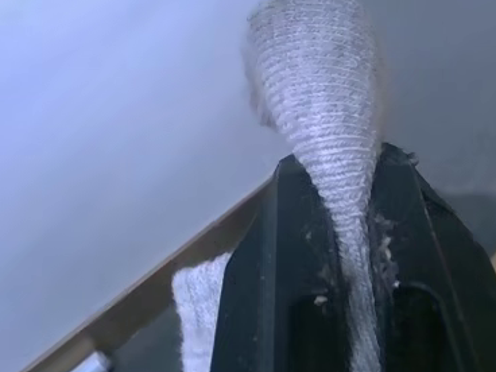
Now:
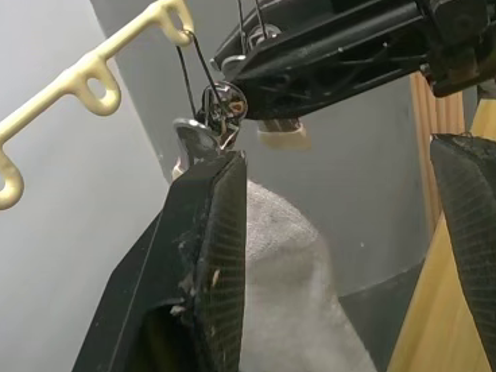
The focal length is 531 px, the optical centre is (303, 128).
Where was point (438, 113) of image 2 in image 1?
out of view
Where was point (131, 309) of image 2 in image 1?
on the gripper
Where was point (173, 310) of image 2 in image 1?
on the gripper
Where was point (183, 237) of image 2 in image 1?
on the gripper
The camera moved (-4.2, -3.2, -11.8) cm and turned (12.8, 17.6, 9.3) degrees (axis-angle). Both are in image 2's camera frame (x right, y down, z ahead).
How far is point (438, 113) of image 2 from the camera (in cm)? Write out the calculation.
Match in image 1: out of view, so can't triangulate
Estimated depth ≈ 48.9 cm
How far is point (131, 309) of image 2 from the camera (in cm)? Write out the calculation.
Match in image 1: it moves with the camera, so can't triangulate
Estimated depth ≈ 6.4 cm
